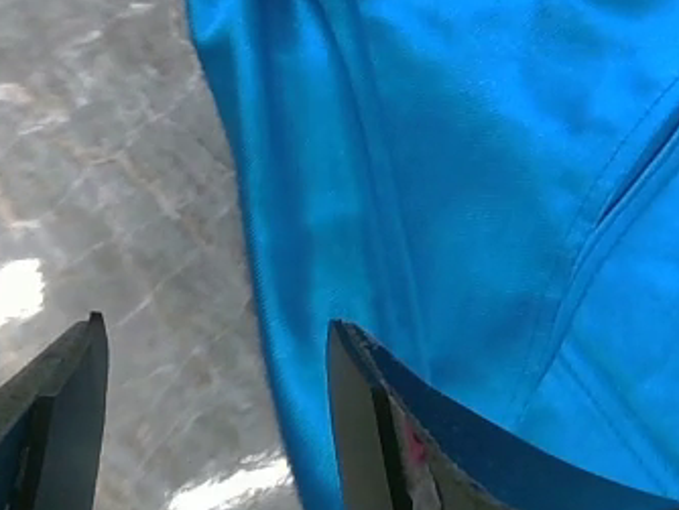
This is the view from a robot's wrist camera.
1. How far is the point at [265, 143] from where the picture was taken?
189 mm.
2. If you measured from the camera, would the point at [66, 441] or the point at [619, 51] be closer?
The point at [66, 441].
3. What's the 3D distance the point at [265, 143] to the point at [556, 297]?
91 mm.
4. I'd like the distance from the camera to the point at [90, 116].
180 mm.
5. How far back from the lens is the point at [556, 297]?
223 mm.
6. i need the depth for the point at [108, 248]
190 mm.
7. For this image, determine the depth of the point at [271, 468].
218 mm.
